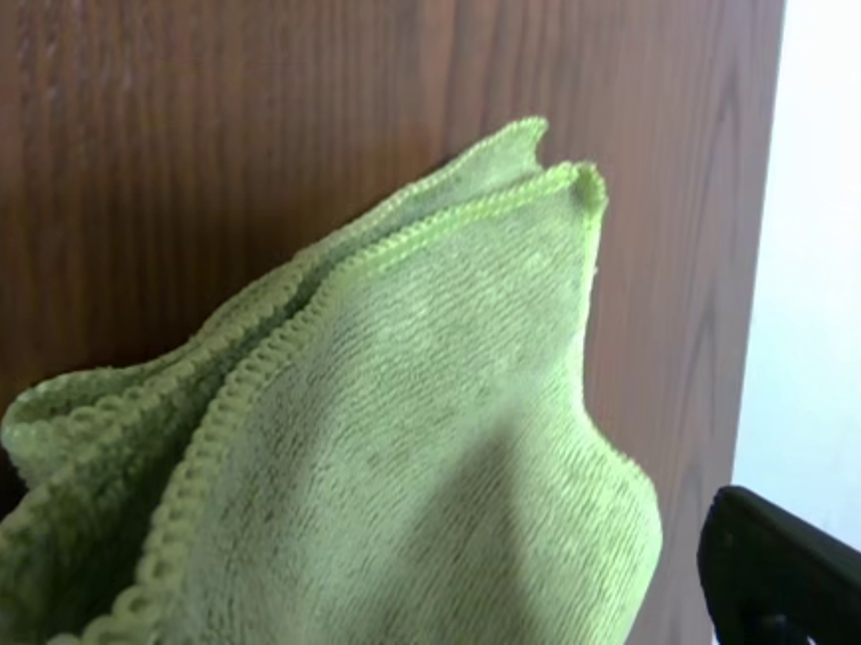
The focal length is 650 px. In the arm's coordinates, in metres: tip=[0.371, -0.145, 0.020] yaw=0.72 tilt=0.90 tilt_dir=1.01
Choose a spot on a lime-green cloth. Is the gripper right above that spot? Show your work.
Lime-green cloth: pixel (344, 479)
Going straight down, the gripper lands at: (244, 444)
Error right in the picture ≈ 0.014 m
Error up in the picture ≈ -0.008 m
Picture right, in the arm's axes = (cos(yaw), sin(yaw)) = (cos(0.72), sin(0.72)) = (0.752, 0.659)
Picture up, in the arm's axes = (-sin(yaw), cos(yaw)) = (-0.659, 0.752)
Move = error right · picture right + error up · picture up = 0.014 · (0.752, 0.659) + (-0.008) · (-0.659, 0.752) = (0.016, 0.003) m
Goal = tip + move = (0.371, -0.145) + (0.016, 0.003) = (0.387, -0.142) m
Distance to move = √(0.016² + 0.003²) = 0.016 m
Lined up (within 0.02 m)? 0.016 < 0.02, so yes
